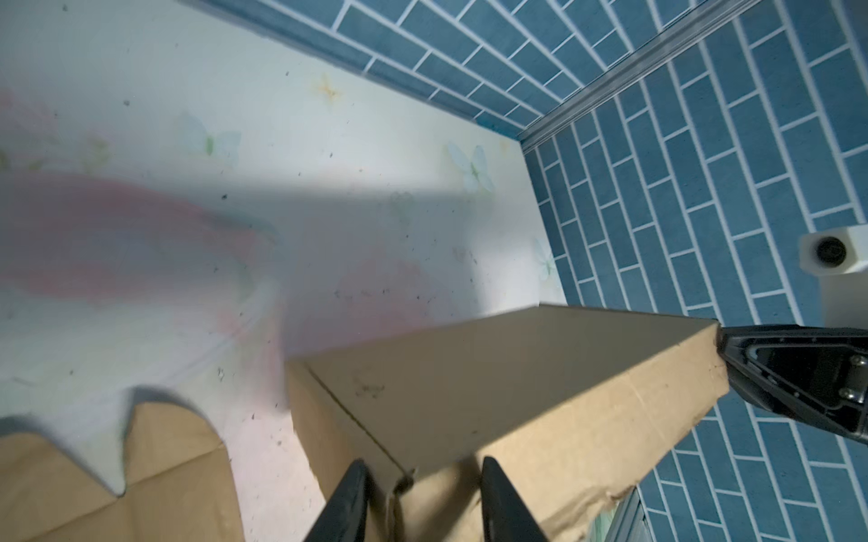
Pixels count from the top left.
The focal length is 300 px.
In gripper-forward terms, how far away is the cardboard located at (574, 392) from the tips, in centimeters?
Around 3.2 centimeters
